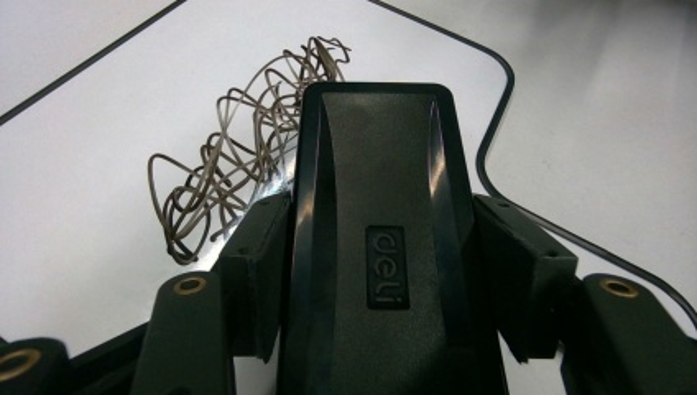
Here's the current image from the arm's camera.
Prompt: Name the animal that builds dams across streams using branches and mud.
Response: The beaver

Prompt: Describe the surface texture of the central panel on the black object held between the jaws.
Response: It has a finely grained, matte texture.

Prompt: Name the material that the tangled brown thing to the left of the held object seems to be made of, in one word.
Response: Wire

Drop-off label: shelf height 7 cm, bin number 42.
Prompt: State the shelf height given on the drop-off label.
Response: The shelf height is 7 cm.

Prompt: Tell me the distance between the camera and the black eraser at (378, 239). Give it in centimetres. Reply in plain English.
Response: 7.9 cm from the camera.

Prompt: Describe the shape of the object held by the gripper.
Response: It is a long rectangular block with rounded corners.

